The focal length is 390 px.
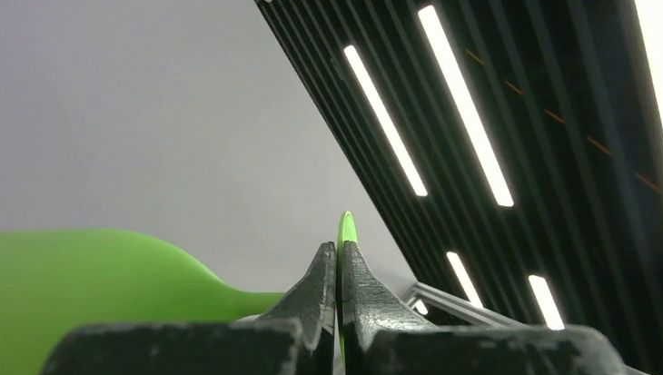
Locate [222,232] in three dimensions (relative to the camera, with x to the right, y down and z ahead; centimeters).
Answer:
(-21.6, 9.0, 78.2)

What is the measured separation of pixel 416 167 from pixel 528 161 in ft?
2.857

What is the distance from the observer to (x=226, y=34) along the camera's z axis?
30.37 inches

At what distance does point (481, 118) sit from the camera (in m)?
2.015

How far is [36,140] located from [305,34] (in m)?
2.502

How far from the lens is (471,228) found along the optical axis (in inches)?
102.18

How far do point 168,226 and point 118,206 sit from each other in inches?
3.53

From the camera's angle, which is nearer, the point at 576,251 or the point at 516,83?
the point at 516,83

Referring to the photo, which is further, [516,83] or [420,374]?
[516,83]

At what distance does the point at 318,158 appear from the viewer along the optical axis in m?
0.868

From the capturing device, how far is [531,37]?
5.645 feet

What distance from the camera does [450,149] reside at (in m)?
2.416

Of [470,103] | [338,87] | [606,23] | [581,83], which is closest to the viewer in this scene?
[606,23]

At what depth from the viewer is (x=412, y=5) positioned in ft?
6.787

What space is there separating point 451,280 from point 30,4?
121.91 inches

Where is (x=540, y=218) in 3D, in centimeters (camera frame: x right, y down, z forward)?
(115.7, 17.1, 211.2)

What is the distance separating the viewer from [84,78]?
670 mm

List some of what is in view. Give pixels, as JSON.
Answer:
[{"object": "bowl", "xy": [74, 287]}]
